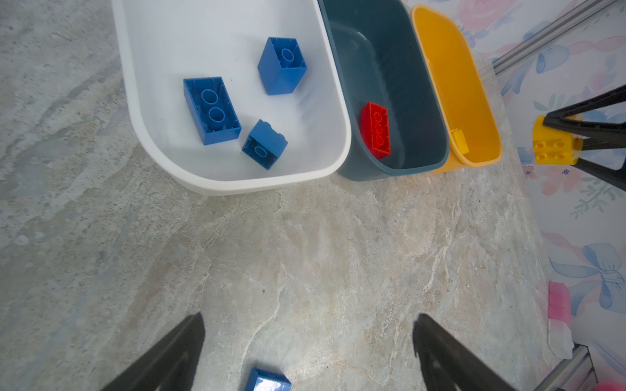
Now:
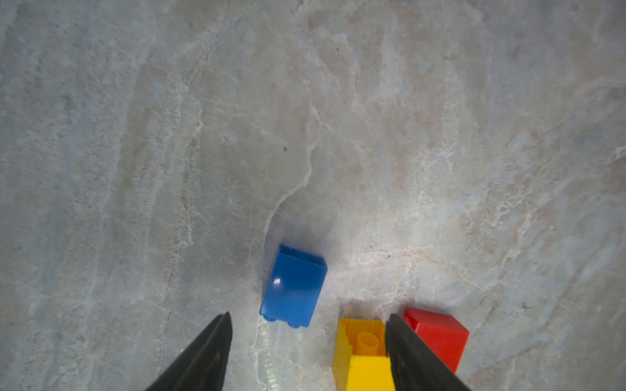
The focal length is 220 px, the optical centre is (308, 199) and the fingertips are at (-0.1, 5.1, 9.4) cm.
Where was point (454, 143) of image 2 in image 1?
[356, 285]
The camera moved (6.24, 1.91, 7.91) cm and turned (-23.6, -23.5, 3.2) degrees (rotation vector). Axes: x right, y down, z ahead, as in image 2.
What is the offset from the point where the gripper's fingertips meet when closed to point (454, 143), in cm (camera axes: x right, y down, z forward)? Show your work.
Same point in image 1: (356, 285)
Lens distortion: small, but non-square pixels can throw off triangulation
Depth ~ 14.1 cm
Right of the camera ~ 9.4 cm
Down from the camera ~ -3.4 cm
From the fingertips = (right, down, depth) - fingertips = (9.4, -3.4, 14.1) - (-0.1, 5.1, 9.4) = (9.5, -8.5, 4.7) cm
Between the fingers? no
